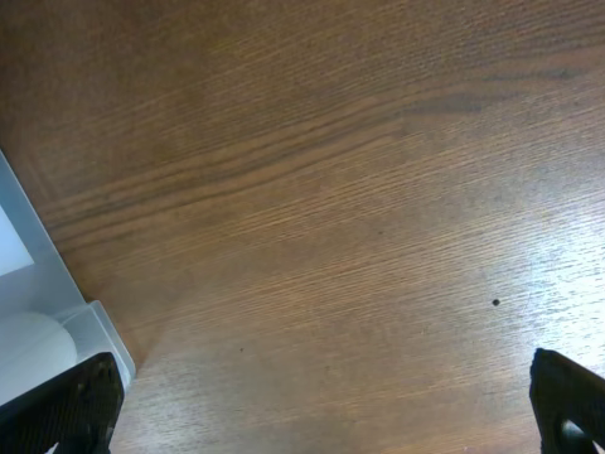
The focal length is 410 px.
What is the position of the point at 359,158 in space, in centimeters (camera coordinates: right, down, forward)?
(3.5, -4.2, 24.6)

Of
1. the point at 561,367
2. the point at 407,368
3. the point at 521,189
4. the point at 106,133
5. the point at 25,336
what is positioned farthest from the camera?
the point at 25,336

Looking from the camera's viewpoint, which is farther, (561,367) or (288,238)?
(288,238)

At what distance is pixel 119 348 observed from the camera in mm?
307

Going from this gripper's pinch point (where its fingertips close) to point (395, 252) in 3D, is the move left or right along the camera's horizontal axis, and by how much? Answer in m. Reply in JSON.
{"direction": "right", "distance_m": 0.057}

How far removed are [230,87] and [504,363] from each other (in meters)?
0.256

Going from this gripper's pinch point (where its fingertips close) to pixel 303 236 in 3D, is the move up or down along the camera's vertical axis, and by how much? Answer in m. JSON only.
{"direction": "up", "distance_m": 0.028}

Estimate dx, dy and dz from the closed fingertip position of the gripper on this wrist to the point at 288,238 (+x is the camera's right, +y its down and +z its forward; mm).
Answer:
(-12, -27, 173)

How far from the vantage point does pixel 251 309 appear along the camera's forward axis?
0.287 metres

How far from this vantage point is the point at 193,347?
30.3 centimetres

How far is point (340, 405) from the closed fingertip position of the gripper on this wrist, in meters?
0.232

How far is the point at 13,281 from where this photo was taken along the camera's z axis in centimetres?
29.9

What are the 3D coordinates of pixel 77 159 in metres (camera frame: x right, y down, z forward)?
(-0.145, -0.044, 0.269)

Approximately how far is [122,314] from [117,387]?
222 mm

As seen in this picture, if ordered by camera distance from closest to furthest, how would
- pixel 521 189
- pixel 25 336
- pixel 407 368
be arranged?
pixel 521 189 < pixel 407 368 < pixel 25 336

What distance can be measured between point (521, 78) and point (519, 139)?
33 mm

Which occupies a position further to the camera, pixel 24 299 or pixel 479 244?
pixel 24 299

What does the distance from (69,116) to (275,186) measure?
0.448ft

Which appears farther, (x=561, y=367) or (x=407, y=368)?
(x=407, y=368)

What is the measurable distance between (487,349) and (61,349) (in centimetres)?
30.8

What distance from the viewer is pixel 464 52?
22.2 cm

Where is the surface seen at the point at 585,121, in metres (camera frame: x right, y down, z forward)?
(0.161, -0.060, 0.224)

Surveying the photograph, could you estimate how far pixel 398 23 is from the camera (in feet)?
0.727

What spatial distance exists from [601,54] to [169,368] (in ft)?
1.129

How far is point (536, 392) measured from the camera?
88 millimetres

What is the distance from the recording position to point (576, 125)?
0.740 ft

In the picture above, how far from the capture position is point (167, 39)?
0.785 ft
